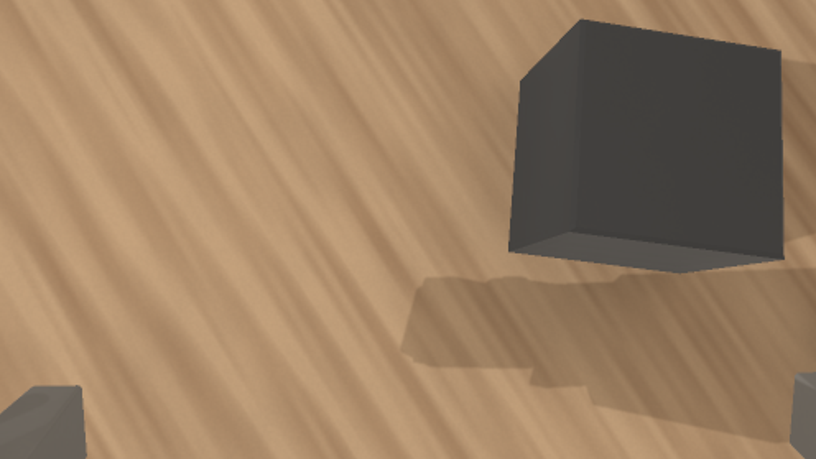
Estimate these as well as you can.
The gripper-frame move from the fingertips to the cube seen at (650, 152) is 48 mm to the right, 28 mm up and 54 mm forward.
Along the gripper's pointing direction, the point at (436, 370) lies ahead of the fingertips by 75 mm.
